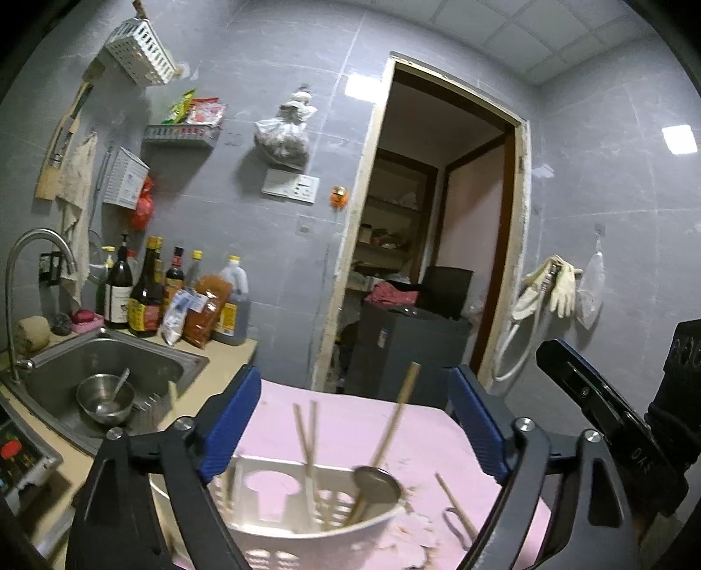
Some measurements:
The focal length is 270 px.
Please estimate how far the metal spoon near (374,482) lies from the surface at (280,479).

199 mm

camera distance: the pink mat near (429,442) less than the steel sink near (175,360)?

Yes

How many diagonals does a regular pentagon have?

Five diagonals

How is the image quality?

The room is fairly evenly lit, but the picture is a little soft and has wide-angle distortion.

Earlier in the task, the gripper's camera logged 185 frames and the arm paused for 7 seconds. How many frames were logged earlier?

The camera logged 185 frames.

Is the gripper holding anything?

No, the gripper's jaws are open and don't appear to be gripping anything.

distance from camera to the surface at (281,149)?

684 mm

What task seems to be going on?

It looks like a kitchen task involving utensils and a pale slotted basket, though the exact goal isn't clear.

